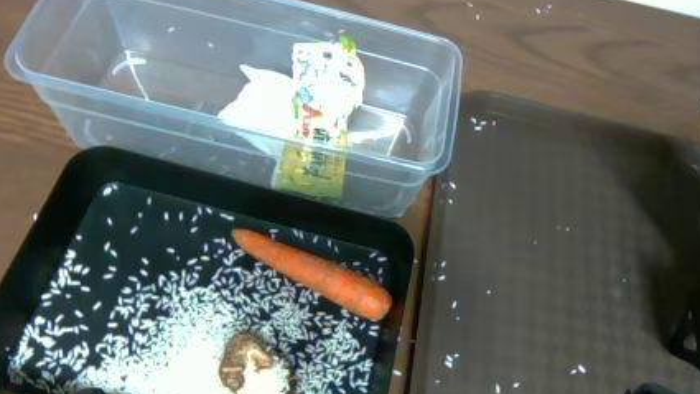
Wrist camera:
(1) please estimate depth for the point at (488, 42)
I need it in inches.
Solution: 23.0
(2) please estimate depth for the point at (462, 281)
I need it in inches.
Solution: 17.3
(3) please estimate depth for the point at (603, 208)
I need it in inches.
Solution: 19.4
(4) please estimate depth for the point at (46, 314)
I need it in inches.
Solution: 15.3
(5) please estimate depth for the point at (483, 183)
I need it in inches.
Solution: 19.3
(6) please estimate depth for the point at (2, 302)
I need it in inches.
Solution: 14.1
